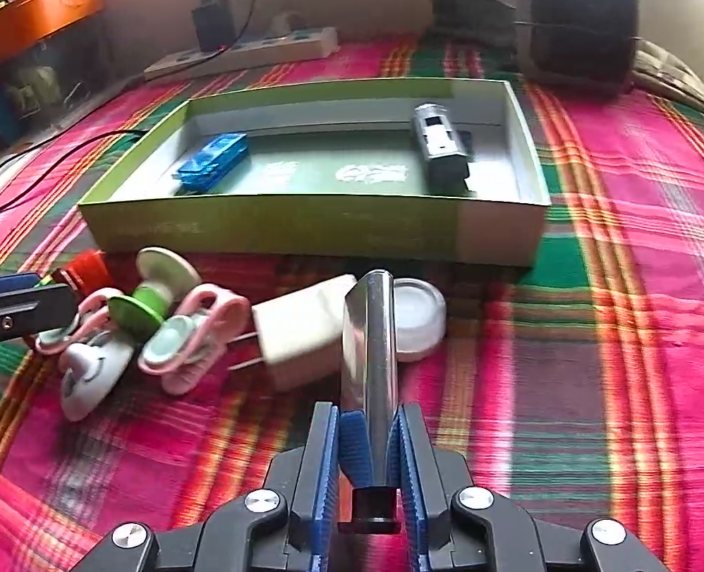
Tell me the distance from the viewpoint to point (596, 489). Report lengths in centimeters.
Its depth is about 11.3 cm.
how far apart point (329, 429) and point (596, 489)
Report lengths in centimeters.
Looks like 9.0 cm.
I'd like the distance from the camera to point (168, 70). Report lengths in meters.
I'd estimate 0.488 m.
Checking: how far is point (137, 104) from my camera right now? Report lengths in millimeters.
About 458 mm.
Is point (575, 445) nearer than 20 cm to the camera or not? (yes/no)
Yes
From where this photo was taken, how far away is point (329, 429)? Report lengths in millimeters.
I'd say 103 mm.
